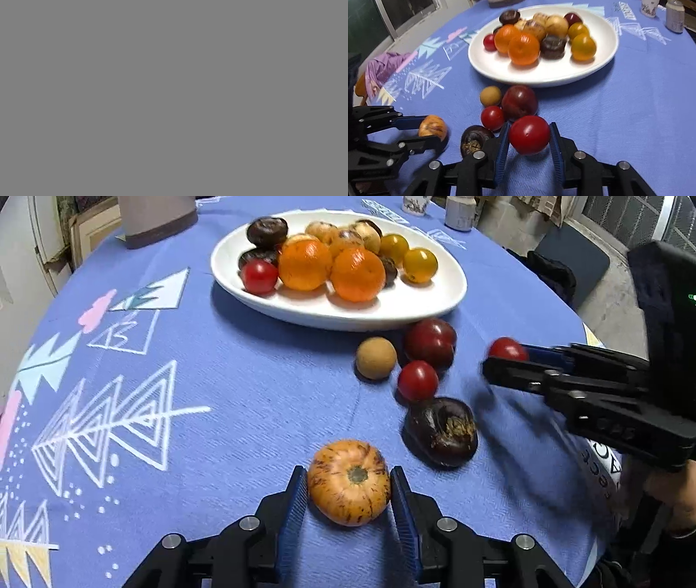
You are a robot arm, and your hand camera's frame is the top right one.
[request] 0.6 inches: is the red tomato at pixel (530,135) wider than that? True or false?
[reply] true
